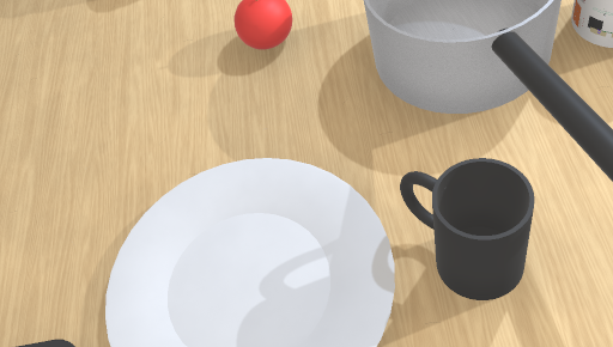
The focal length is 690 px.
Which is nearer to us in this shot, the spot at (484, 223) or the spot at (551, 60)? Should be the spot at (484, 223).
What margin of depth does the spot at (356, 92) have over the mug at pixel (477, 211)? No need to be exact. About 13 centimetres further away.
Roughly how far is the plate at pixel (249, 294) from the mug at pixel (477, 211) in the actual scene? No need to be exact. Approximately 20 centimetres.
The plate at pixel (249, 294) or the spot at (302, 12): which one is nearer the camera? The plate at pixel (249, 294) is in front.
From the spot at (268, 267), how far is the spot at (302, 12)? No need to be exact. It comes to 32 centimetres.
